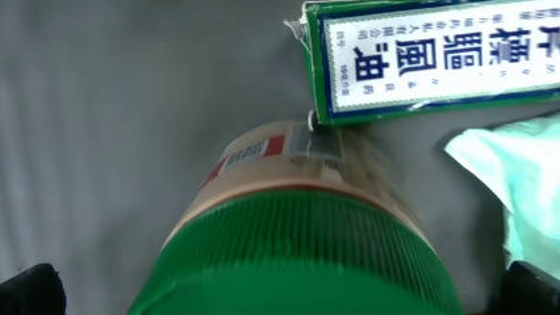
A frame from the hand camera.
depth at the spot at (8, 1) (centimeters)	14.0
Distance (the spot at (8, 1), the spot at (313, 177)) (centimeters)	12.4
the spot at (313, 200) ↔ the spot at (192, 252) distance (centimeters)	2.3
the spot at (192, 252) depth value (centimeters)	7.4
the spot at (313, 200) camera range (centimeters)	8.0
